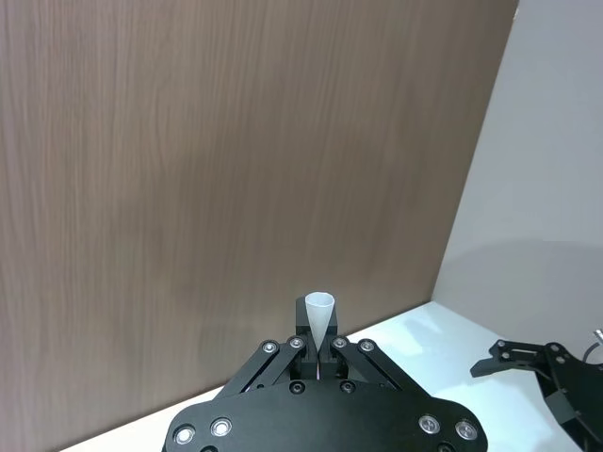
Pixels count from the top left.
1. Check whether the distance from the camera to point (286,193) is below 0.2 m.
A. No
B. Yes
A
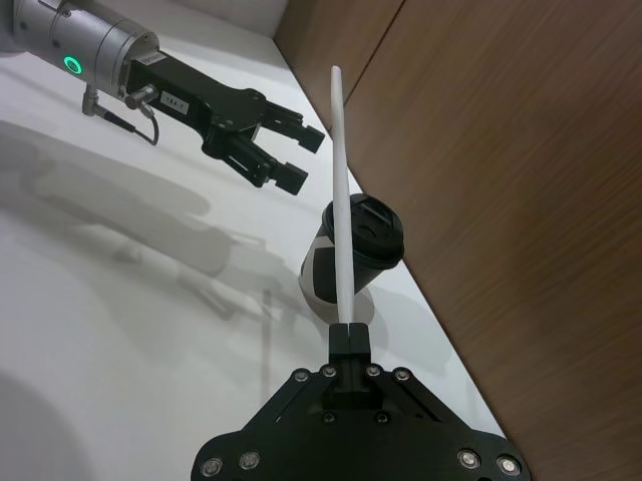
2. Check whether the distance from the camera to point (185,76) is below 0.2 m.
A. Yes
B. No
B
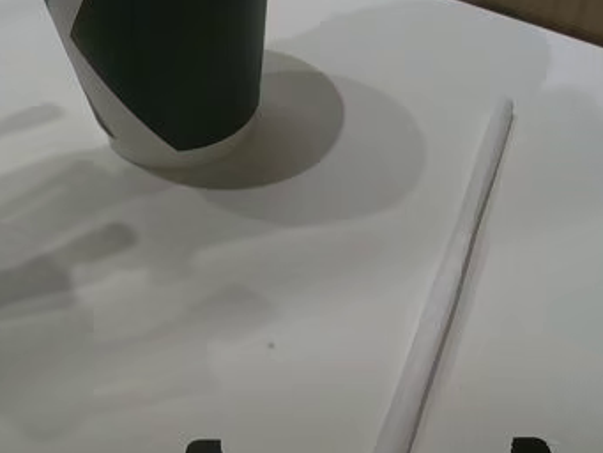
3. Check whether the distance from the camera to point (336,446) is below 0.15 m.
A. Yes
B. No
B
